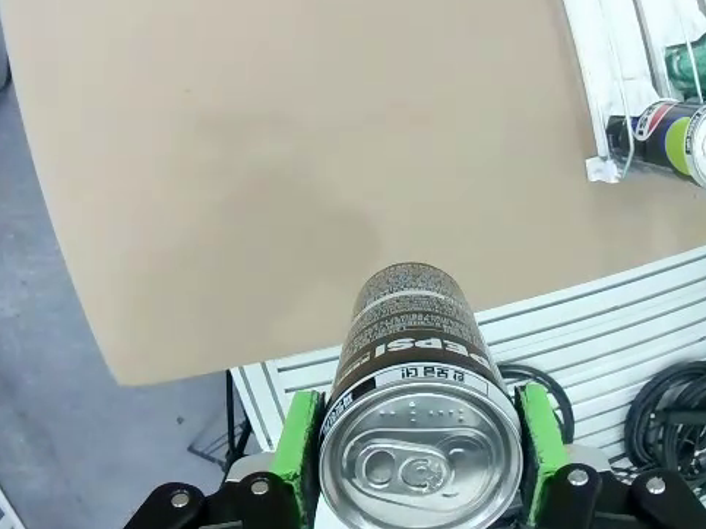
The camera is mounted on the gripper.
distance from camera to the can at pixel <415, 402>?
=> 11.5 centimeters
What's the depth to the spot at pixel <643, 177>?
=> 42.2 centimeters
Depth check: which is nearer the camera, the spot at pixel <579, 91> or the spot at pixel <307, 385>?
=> the spot at pixel <579, 91>
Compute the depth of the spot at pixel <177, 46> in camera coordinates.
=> 40.4 centimeters
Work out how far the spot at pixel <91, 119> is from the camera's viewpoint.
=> 42.3 centimeters
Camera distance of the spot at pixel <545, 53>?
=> 39.5 centimeters
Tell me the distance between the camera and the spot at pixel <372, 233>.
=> 44.5 centimeters
